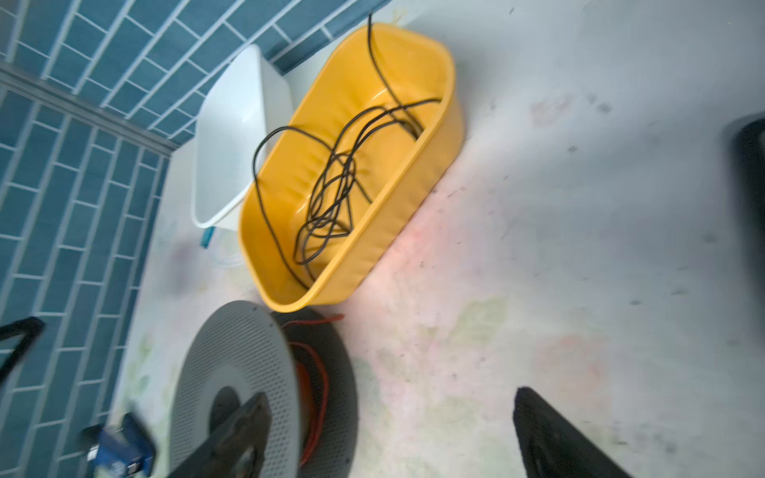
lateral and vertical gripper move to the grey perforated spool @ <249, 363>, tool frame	Left: 5 in, down: 4 in
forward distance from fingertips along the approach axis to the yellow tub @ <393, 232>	6 in
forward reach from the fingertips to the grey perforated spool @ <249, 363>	4 in
